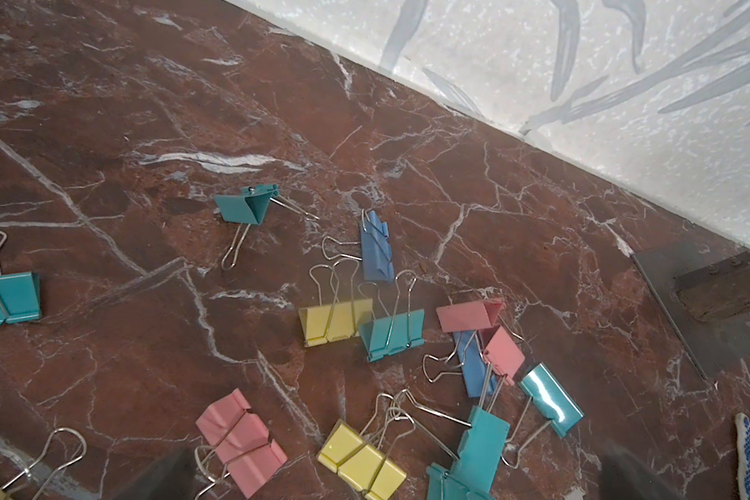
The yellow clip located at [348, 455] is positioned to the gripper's left.
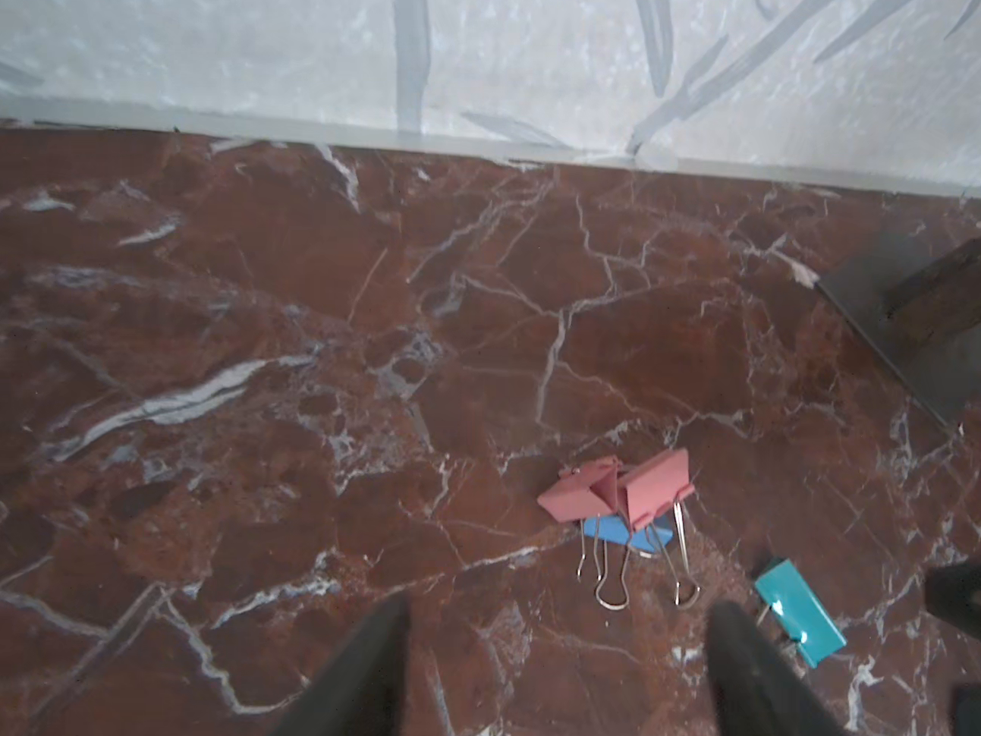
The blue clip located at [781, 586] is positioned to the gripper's right.
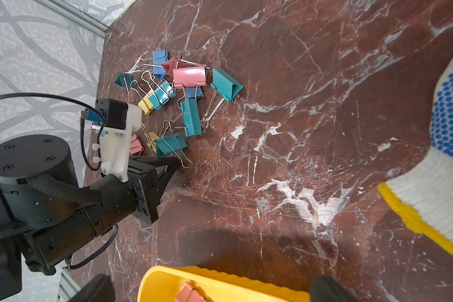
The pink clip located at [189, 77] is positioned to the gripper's left.
